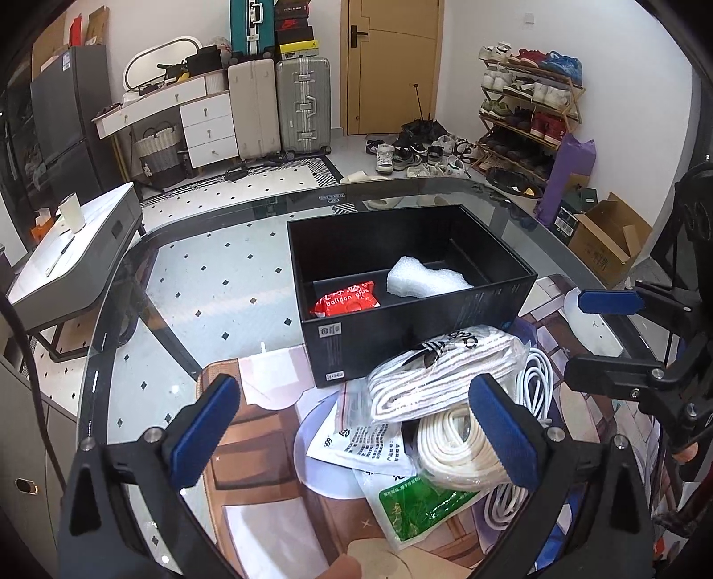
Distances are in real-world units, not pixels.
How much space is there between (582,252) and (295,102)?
1.860 meters

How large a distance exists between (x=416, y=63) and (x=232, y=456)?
8.953ft

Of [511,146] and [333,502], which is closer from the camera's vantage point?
[333,502]

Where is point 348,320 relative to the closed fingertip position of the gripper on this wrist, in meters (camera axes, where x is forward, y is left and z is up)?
(0.020, 0.004, 0.022)

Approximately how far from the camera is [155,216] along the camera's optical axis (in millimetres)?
1244

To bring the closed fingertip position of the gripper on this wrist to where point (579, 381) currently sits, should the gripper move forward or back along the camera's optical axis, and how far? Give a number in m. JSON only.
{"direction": "back", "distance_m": 0.034}

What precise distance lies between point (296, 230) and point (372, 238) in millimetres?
72

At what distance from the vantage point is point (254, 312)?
79.5 centimetres

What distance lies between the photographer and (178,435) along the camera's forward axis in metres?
0.061

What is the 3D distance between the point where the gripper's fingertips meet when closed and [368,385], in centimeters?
3.4

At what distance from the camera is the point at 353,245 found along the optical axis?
0.254m

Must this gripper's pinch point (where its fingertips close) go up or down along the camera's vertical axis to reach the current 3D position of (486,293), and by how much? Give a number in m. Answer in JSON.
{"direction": "up", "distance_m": 0.036}

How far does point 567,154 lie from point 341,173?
129.0cm

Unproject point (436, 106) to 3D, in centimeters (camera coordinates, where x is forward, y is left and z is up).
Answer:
(206.8, -77.4, 180.9)

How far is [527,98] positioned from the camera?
0.985 metres

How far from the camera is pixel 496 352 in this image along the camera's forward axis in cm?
13.8

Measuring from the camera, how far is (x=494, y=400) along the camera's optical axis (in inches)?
3.31

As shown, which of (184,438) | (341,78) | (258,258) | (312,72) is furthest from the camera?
(341,78)

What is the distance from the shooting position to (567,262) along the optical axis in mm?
333

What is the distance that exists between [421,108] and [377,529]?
9.116 ft

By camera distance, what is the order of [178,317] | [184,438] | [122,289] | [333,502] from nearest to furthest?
[184,438], [333,502], [122,289], [178,317]

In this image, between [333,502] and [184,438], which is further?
[333,502]

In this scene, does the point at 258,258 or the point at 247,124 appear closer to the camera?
the point at 258,258

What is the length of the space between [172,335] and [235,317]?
14.34 inches

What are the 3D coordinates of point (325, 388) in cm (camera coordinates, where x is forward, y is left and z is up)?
(19.6, 2.2, -6.9)

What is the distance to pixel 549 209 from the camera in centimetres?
115.6

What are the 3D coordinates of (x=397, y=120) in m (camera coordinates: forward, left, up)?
(2.111, -0.384, 1.610)
